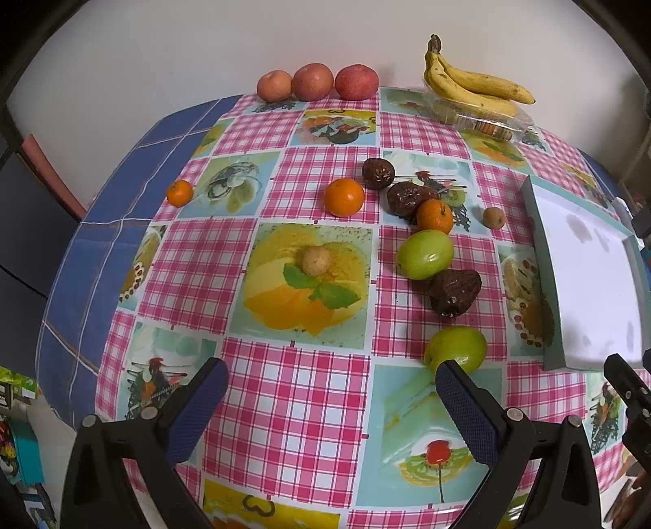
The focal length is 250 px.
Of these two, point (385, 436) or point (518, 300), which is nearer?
point (385, 436)

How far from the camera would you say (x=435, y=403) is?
16.2 cm

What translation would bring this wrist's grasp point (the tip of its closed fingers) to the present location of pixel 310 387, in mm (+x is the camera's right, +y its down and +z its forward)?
(-14, 41, 45)

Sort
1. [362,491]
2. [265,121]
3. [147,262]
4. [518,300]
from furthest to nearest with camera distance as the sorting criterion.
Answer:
[265,121] > [147,262] > [518,300] > [362,491]

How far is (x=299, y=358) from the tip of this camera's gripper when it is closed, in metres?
0.063

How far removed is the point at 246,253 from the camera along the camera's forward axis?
230 millimetres

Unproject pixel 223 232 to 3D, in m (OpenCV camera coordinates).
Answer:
(-0.112, -0.056, 0.243)

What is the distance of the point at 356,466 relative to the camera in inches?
5.72

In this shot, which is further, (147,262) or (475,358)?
(147,262)

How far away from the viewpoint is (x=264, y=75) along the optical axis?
0.334 meters

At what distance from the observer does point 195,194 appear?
0.911 feet

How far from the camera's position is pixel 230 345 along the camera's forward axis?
0.635ft

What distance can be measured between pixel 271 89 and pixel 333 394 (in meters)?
0.481

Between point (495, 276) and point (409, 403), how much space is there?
14.4 cm

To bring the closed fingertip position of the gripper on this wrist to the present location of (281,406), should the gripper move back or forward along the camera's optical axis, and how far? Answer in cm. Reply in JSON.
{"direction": "forward", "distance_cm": 3.9}

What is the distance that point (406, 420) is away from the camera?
0.159 meters

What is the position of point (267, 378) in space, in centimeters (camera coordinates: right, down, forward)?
(-4.8, 7.1, 18.0)

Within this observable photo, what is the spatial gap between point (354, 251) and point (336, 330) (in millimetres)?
74

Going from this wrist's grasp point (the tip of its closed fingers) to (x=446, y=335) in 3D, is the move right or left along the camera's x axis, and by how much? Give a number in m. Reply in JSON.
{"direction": "right", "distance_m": 0.080}

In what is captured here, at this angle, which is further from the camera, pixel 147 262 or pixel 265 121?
pixel 265 121

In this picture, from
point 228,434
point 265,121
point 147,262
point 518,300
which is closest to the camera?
point 228,434

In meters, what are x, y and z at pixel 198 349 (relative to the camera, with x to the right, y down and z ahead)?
(-0.115, 0.056, 0.194)

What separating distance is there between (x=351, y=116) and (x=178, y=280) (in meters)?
0.328

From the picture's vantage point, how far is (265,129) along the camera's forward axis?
1.042ft

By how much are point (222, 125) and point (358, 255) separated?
0.360 meters

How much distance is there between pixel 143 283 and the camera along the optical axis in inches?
8.97
